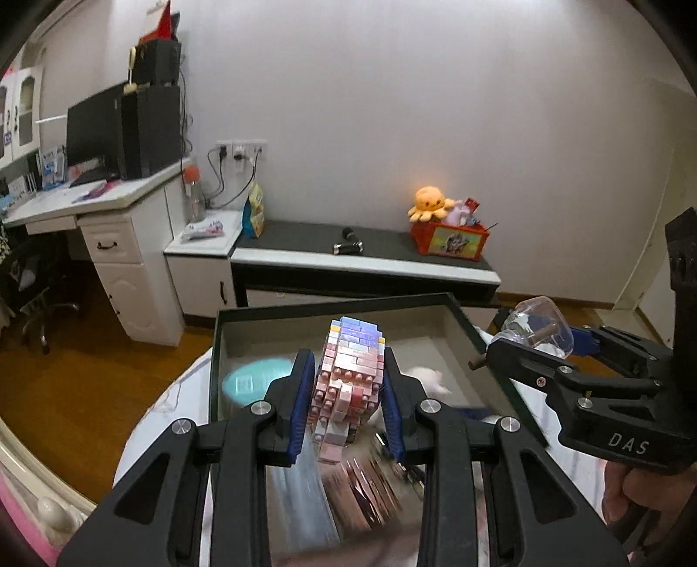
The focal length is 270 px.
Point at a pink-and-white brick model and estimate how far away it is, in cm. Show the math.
Location: (349, 374)
Endpoints: (314, 385), (378, 398)
Span in pixels = sqrt((378 - 314)^2 + (398 - 385)^2) = 65 px
Real span: about 2.5 cm
Distance from the camera = focal length * real span / span in pixels = 270 * 2.5 / 65 = 10.4 cm
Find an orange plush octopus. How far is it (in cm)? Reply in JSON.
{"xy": [431, 203], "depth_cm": 107.2}
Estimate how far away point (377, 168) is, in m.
1.140
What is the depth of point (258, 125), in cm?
98.8
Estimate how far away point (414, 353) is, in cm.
31.5
